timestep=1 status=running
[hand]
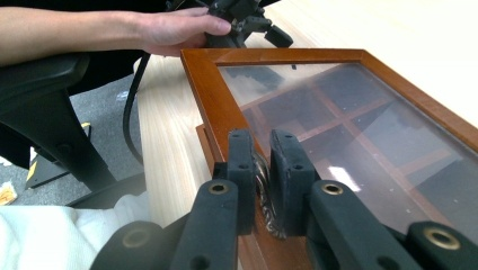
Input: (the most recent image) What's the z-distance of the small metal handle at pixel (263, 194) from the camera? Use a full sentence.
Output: The depth of the small metal handle at pixel (263, 194) is 10.2 cm.
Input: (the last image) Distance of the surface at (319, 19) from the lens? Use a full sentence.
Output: As far as I can tell, the surface at (319, 19) is 42.4 cm from the camera.
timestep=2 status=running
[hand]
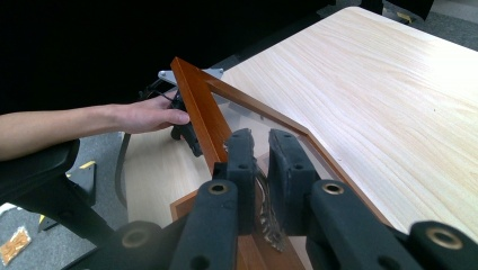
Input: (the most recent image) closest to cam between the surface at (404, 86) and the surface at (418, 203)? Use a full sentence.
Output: Weighing the surface at (404, 86) against the surface at (418, 203) for camera distance, the nearer is the surface at (418, 203).
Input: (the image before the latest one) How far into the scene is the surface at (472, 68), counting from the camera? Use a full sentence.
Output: The surface at (472, 68) appears at a camera distance of 28.7 cm.
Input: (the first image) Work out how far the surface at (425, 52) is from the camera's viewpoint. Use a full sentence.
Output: The z-distance from the camera to the surface at (425, 52) is 32.1 cm.
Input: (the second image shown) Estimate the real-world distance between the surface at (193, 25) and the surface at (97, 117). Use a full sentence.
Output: A string stretched from the surface at (193, 25) to the surface at (97, 117) would measure 65.1 cm.
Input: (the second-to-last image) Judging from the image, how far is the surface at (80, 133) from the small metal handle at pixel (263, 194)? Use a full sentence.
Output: A straight line from the surface at (80, 133) to the small metal handle at pixel (263, 194) would be 43.0 cm long.
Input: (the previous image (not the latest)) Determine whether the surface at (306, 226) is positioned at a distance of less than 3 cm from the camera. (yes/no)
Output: No.
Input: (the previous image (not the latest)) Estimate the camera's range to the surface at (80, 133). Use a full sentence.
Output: The surface at (80, 133) sits 42.3 cm from the camera.
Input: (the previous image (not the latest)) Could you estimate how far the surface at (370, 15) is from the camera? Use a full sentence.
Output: The z-distance from the camera to the surface at (370, 15) is 39.8 cm.
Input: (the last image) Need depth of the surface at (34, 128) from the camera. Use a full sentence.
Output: Seen from the camera, the surface at (34, 128) lies at a depth of 37.4 cm.
